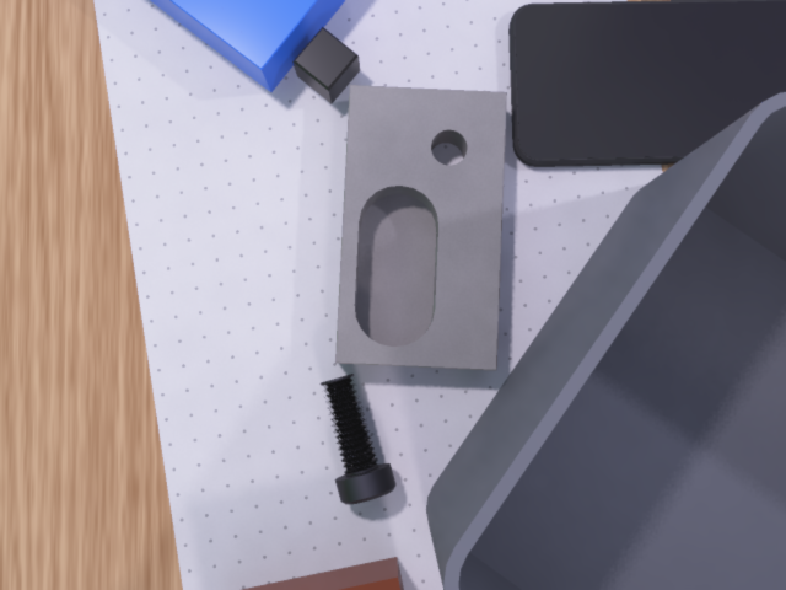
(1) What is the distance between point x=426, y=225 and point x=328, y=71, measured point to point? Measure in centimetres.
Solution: 8.0
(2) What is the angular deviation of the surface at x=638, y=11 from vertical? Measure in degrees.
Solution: 90
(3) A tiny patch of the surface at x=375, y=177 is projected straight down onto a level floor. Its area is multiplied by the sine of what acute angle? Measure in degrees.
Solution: 90
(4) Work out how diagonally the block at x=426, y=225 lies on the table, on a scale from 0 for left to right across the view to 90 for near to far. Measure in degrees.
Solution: 87
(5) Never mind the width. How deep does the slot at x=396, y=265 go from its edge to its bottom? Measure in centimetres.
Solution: 1.8
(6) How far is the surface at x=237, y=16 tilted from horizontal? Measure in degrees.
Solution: 0
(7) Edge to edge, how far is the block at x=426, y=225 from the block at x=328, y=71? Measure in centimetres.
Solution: 0.6
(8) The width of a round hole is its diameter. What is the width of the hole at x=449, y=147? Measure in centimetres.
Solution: 1.6
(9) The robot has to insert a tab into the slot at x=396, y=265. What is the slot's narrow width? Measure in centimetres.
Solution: 3.4
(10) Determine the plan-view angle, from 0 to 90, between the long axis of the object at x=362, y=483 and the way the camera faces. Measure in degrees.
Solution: 17
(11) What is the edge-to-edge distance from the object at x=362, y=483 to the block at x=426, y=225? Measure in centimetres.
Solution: 0.4
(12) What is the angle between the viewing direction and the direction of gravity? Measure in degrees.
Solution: 5
